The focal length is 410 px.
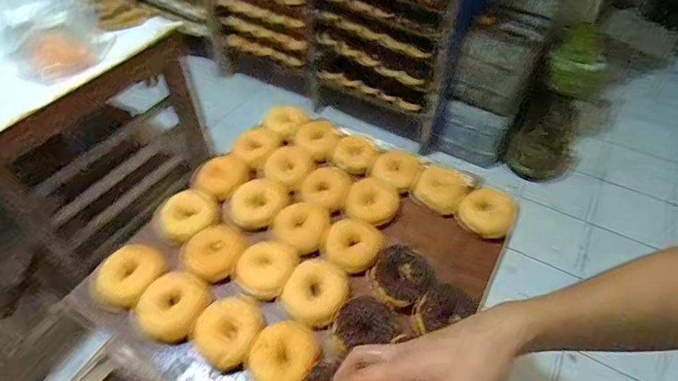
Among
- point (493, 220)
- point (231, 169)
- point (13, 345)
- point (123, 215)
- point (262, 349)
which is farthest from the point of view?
point (123, 215)

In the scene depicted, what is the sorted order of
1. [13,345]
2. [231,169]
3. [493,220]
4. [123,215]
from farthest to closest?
[123,215] → [13,345] → [231,169] → [493,220]

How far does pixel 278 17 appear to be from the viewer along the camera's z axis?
2.083m

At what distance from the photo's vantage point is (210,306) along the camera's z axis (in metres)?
0.636

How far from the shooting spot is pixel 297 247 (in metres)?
0.707

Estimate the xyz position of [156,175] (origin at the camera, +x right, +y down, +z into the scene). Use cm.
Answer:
(-70.5, -5.8, 160.0)

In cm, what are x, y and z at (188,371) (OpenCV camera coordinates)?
(-21.7, 26.2, 59.8)

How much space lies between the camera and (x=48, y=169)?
51.80 inches

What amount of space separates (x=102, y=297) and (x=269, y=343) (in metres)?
0.273

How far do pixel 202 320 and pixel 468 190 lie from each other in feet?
1.645

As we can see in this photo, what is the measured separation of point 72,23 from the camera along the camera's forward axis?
1157 millimetres

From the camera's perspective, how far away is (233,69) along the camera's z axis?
2673mm

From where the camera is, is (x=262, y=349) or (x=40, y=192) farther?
(x=40, y=192)

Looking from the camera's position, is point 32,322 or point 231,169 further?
point 32,322

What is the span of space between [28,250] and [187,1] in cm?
183.5

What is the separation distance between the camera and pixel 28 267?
4.286 feet

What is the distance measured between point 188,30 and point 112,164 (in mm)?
1313

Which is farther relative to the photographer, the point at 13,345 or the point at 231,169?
the point at 13,345

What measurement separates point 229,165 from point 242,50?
5.956 ft

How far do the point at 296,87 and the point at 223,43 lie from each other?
0.508 m

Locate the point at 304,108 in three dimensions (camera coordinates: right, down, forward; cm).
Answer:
(-22.9, -54.9, 276.0)

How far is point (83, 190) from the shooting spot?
1409 mm

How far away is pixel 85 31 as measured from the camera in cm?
117.4
